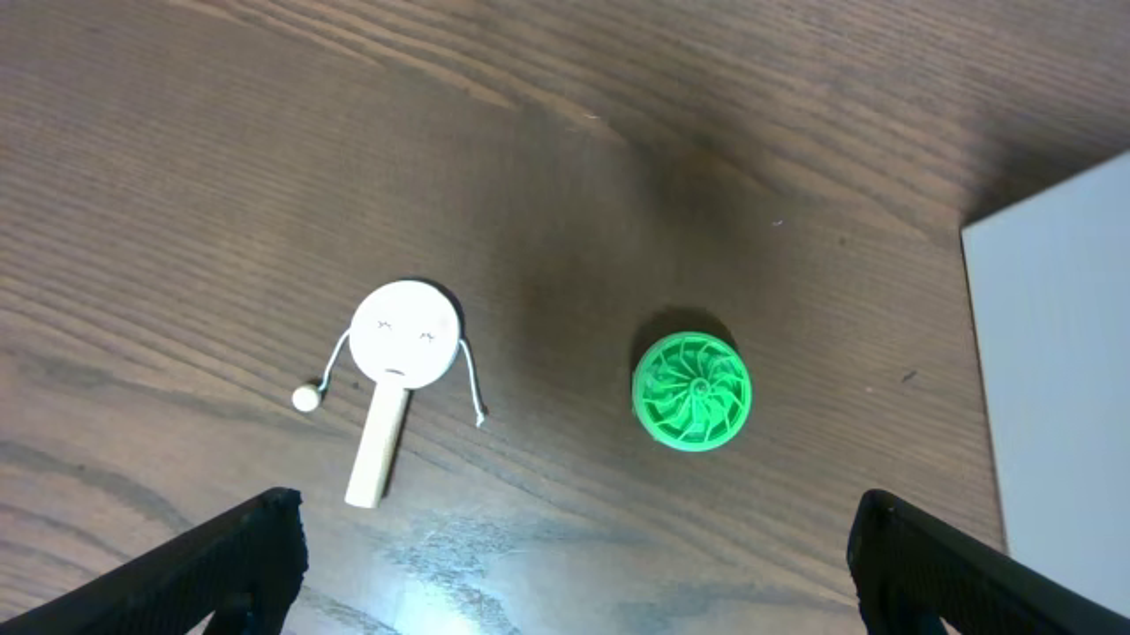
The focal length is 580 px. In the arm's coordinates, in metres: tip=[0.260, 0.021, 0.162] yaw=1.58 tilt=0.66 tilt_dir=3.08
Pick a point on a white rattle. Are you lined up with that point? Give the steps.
White rattle: at (406, 327)
Where the gripper would land if lowered vertically: (547, 467)
Gap right in the image ≈ -0.065 m
Gap up in the image ≈ 0.064 m
Image right, in the arm's axes = (cos(yaw), sin(yaw)) = (cos(1.58), sin(1.58)) = (-0.009, 1.000)
Image up, in the arm's axes = (-sin(yaw), cos(yaw)) = (-1.000, -0.009)
Move = gap right × image right + gap up × image up = -0.065 × (-0.009, 1.000) + 0.064 × (-1.000, -0.009) = (-0.063, -0.066) m
New position = tip + move = (0.260, 0.021) + (-0.063, -0.066) = (0.197, -0.045) m
Length of the move = √((-0.063)² + (-0.066)²) = 0.091 m
Lined up (within 0.02 m)? 0.091 ≥ 0.02, so no
